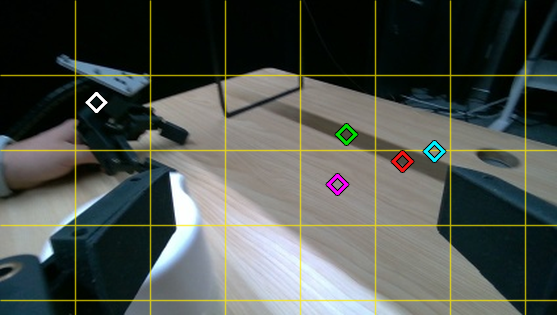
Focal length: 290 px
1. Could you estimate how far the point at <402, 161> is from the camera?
The depth is 32.6 cm.
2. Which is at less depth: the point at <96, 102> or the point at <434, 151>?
The point at <96, 102> is closest.
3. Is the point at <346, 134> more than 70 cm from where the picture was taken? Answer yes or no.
no
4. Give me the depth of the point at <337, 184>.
Close to 29.3 cm.
